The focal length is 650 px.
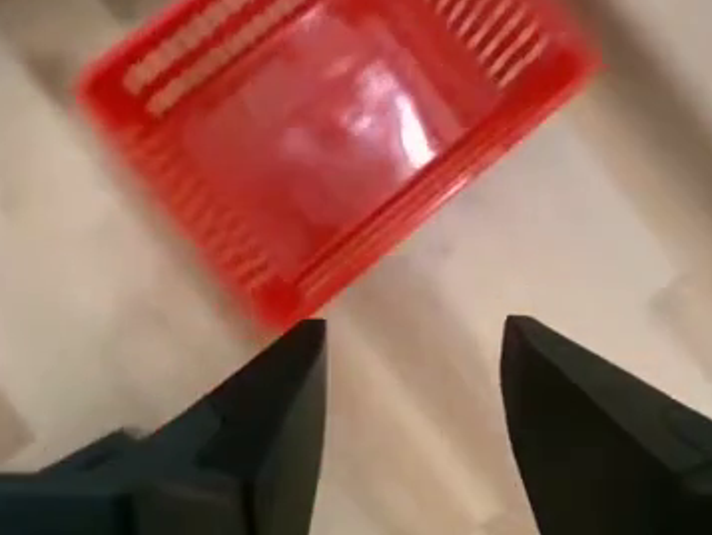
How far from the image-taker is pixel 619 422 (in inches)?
2.70

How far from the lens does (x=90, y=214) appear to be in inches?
10.83

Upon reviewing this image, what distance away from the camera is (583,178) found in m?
0.291

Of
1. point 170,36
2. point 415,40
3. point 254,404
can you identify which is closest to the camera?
point 254,404

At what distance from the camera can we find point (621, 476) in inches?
2.65

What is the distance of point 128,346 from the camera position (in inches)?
10.91

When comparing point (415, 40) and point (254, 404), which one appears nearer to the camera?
point (254, 404)

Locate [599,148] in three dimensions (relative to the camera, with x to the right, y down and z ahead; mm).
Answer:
(111, -54, 292)

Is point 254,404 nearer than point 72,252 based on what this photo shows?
Yes

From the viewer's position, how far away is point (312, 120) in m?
0.278

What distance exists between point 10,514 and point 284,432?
3.7 centimetres

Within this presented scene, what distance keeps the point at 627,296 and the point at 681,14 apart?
121 mm

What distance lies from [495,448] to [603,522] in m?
0.226

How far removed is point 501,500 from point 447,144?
15.8 centimetres

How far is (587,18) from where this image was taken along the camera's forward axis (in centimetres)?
28.5

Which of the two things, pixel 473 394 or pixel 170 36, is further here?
pixel 473 394

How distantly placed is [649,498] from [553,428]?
21mm

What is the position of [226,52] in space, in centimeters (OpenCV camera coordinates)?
(-5.4, -8.9, 26.3)

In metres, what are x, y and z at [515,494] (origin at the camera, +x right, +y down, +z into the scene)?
(0.070, 0.100, 0.290)

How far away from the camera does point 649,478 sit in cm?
6.2

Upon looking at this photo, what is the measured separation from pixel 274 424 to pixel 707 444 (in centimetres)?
4.3

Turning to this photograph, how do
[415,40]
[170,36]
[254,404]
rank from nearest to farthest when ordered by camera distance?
[254,404] < [170,36] < [415,40]

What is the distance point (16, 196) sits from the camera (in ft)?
0.894
